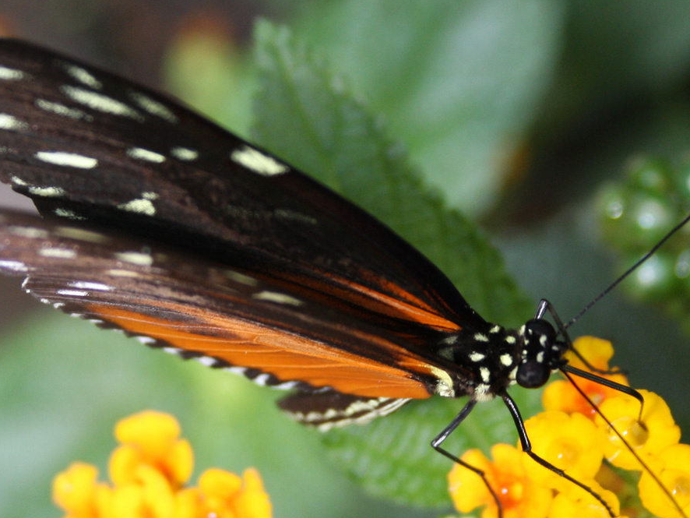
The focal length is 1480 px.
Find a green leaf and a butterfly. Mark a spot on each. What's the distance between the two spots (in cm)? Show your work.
Green leaf: pixel (417, 217), depth: about 12.1 cm
Butterfly: pixel (205, 245), depth: about 11.6 cm
Offset across the image: about 1.7 cm
Depth offset = 12.1 - 11.6 = 0.5 cm
Distance = sqrt(offset across the image^2 + depth offset^2) = sqrt(1.7^2 + 0.5^2) = 1.8 cm
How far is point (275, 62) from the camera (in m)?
0.122
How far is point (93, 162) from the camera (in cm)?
11.3
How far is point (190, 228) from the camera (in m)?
0.115
